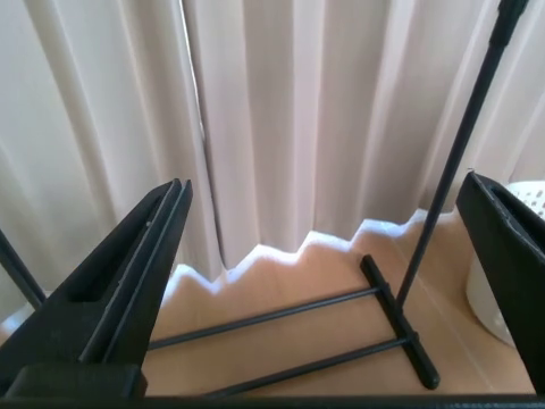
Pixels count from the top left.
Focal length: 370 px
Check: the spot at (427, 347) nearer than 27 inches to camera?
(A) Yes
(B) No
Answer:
(B)
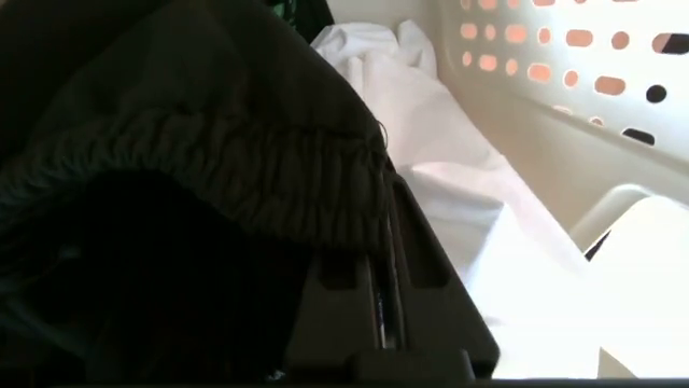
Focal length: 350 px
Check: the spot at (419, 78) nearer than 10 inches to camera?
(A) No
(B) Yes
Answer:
(A)
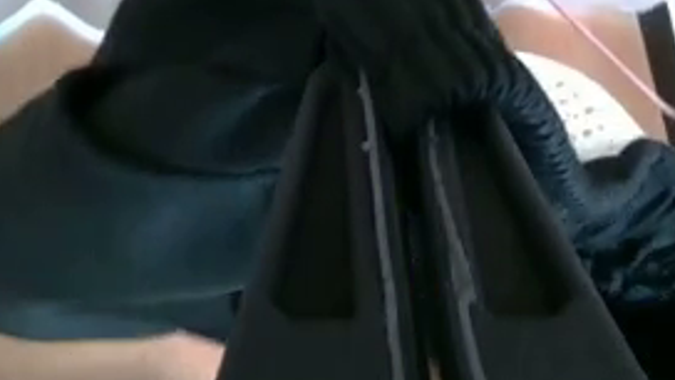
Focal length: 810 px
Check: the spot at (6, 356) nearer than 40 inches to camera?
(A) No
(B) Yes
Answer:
(A)
